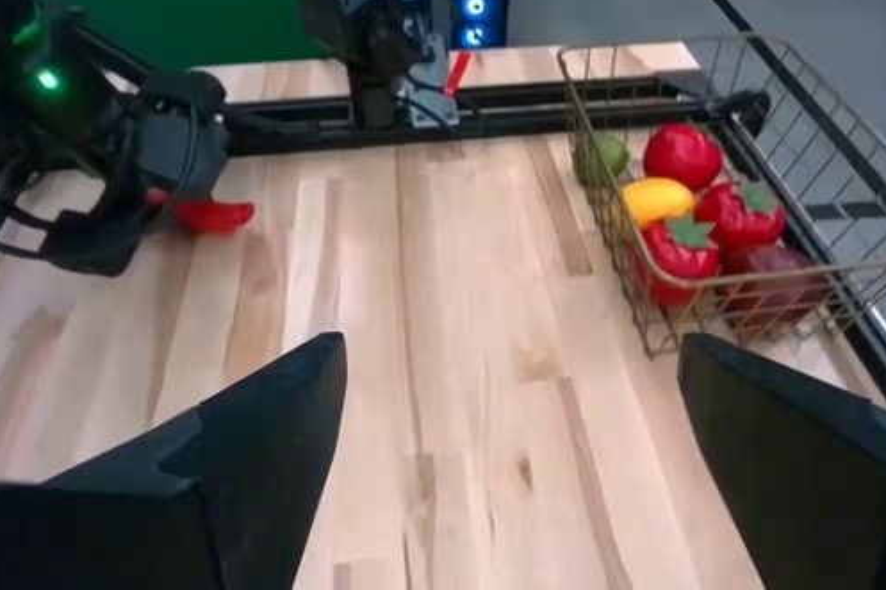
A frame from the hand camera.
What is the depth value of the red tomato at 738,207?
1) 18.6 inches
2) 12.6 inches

1

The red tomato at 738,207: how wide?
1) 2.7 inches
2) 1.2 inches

1

